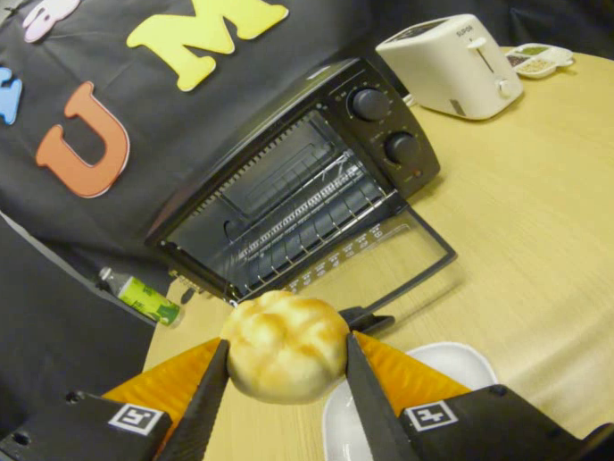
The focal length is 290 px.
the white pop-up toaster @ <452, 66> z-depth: 278 millimeters.
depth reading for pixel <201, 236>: 364 millimeters.
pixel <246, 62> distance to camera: 558 millimeters.
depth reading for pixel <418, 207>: 344 millimeters.
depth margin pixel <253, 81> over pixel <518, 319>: 409 millimeters.
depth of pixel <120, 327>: 731 millimeters.
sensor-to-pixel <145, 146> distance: 620 millimeters.
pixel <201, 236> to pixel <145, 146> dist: 441 millimeters.
